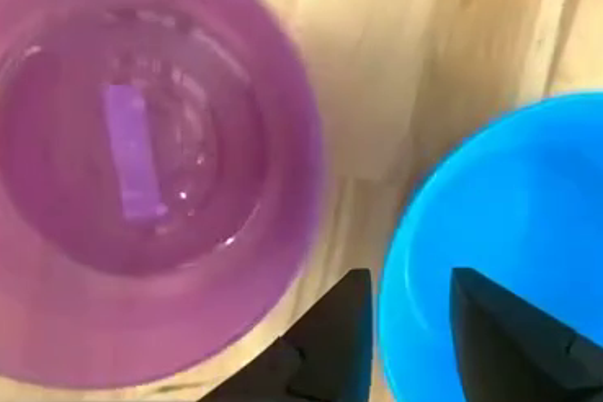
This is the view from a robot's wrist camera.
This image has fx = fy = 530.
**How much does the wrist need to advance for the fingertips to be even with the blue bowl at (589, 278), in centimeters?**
Approx. 8 cm

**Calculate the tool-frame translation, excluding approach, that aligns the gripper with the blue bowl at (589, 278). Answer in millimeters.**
Right 73 mm and down 43 mm

